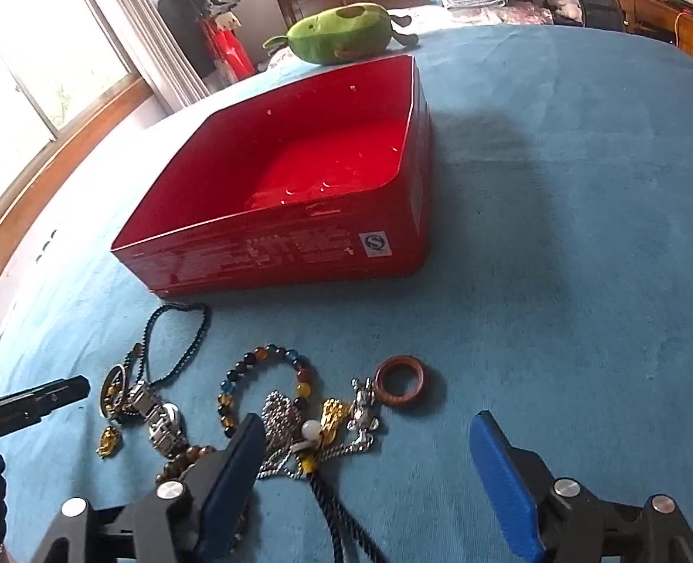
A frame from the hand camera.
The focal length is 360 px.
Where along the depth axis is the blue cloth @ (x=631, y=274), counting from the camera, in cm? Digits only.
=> 16.9
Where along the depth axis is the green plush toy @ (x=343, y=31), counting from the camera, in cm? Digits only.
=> 49.9
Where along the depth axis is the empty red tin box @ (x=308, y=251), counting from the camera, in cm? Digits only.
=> 21.8
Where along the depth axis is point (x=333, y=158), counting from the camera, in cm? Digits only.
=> 34.2
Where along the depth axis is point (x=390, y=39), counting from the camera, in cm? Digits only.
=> 52.0
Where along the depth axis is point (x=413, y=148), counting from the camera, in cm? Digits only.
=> 21.2
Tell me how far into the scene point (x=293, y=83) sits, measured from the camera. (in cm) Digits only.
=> 34.9
